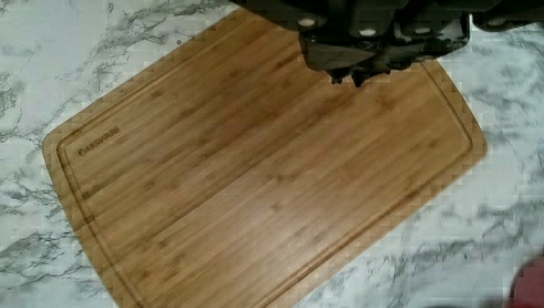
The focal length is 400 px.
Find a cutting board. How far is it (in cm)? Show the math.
Location: (239, 170)
Edge pixels: (186, 43), (335, 270)
Size in the image = sqrt((335 - 186)**2 + (270 - 43)**2) = 272 px
Physical size ~ 29.5 cm
Depth = focal length * physical size / size in the image = 400 * 29.5 / 272 = 43.4 cm
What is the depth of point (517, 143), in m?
0.446
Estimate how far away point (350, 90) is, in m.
0.437
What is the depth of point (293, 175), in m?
0.420
